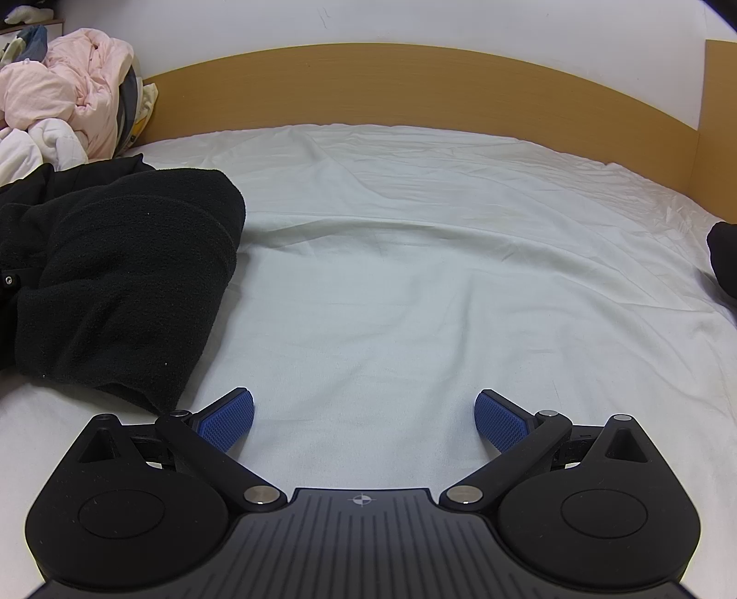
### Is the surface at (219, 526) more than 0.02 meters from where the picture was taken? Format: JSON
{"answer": true}

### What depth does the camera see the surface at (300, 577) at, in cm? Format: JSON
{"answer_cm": 4.2}

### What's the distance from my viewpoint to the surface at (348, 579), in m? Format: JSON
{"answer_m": 0.041}

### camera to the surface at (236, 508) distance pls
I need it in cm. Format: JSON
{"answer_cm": 5.5}

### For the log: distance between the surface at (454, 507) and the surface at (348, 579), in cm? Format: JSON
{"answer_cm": 2.5}

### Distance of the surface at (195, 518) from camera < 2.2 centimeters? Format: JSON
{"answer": false}

